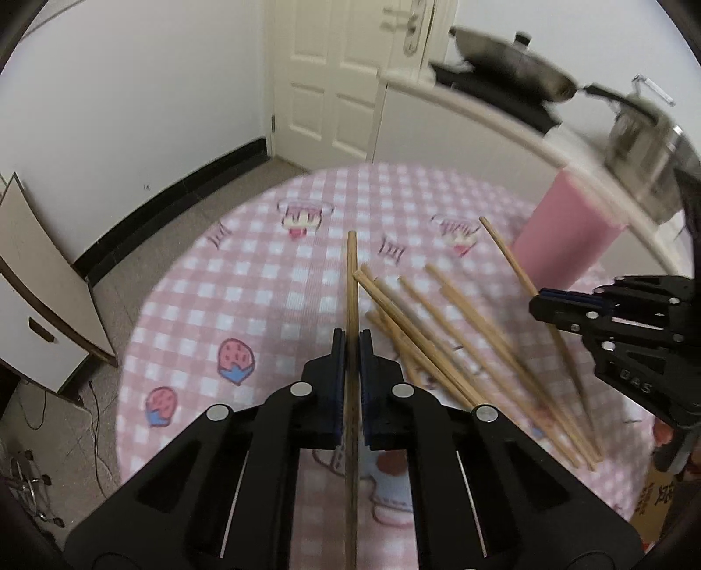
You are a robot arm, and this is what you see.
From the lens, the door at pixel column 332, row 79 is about 100.2 cm away.
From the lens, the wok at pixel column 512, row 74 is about 36.6 cm away.
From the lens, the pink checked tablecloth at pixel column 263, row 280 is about 20.0 cm away.
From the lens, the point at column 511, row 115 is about 38.4 cm away.
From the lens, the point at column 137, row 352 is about 14.7 cm away.
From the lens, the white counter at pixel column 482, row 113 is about 37.2 cm away.
